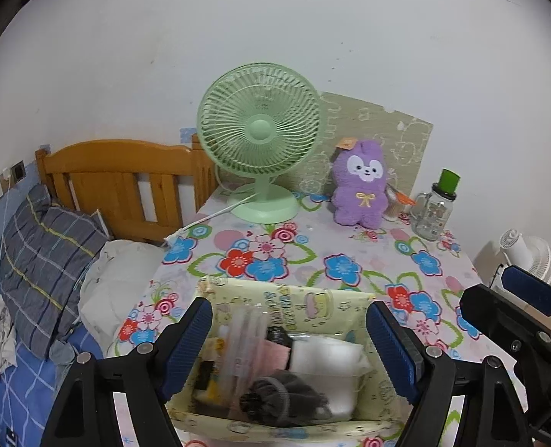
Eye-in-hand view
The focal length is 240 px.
Operator: Distance from camera to pixel column 207, row 292: does it exceed 100 millimeters? Write 1 for yes and 0 for no.
Robot: 1
Operator: Which sits further from the lens, pixel column 263, row 129 or pixel column 141, row 271?
Robot: pixel column 141, row 271
Operator: Distance of pixel column 158, row 283 from the lens? In millimeters, please.
Robot: 341
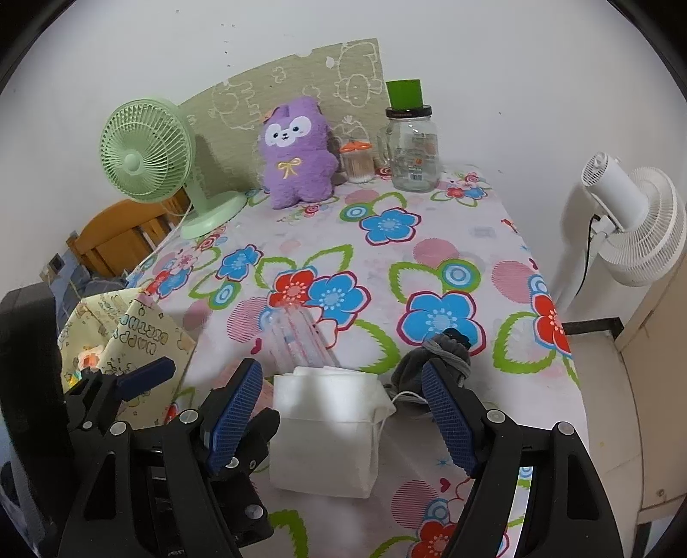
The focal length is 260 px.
Operator: Distance from camera to pixel column 534, row 152: does it exceed 300 millimeters? Write 1 for yes and 0 for no.
Robot: 1
Operator: Which sits further from the lens, pixel column 188, row 167 or pixel column 508, row 236?
Robot: pixel column 188, row 167
Operator: Distance of pixel column 200, row 327 from the lens? In millimeters, please.
Robot: 288
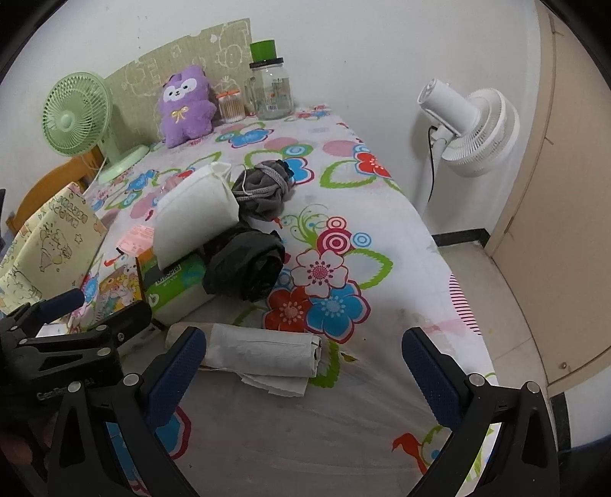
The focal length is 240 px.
Operator: Distance from camera to pixel column 340, row 388: does it exceed 89 millimeters? Write 1 for yes and 0 for no.
Robot: 1
Operator: Which sits further from the lens, pixel column 328, row 235 or pixel column 479, row 308?
Robot: pixel column 479, row 308
Operator: Distance of pixel column 432, row 400 from the lens? In millimeters, please.
Robot: 70
